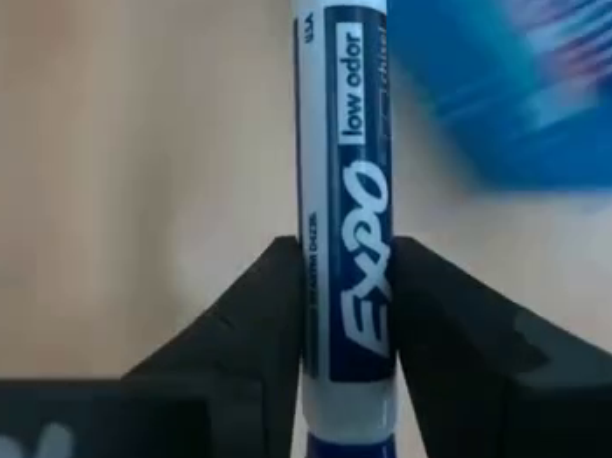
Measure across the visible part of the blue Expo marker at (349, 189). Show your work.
Actual size ≈ 1.5 cm
Opposite edges: (297, 191), (390, 188)
Apparent size = √((390 − 297)² + (191 − 188)²) = 93 px
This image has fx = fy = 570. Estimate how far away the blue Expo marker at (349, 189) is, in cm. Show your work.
Distance from the camera = focal length × actual size / apparent size = 570 × 1.5 / 93 = 9.2 cm
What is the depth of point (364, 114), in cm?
9.5
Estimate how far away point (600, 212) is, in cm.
26.5
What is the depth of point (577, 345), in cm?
6.5
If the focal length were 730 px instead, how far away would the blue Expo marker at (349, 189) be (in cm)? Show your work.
Distance from the camera = focal length × actual size / apparent size = 730 × 1.5 / 93 = 11.8 cm
